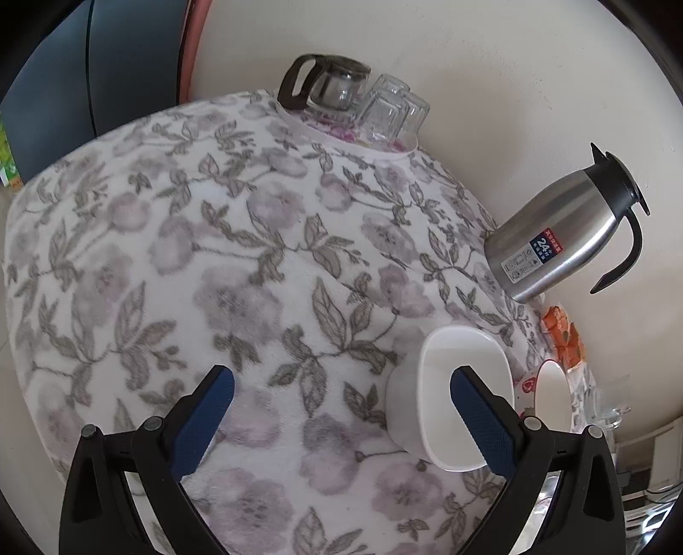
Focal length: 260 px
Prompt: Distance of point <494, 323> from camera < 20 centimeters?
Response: no

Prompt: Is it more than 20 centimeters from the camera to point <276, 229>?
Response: yes

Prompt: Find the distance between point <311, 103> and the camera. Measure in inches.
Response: 13.3 inches or so.

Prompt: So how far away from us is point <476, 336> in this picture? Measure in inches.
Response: 7.6 inches.

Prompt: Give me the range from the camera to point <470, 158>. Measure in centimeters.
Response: 41.9 centimeters or so.

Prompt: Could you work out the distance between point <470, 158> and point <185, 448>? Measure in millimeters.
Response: They're about 564 millimeters apart.

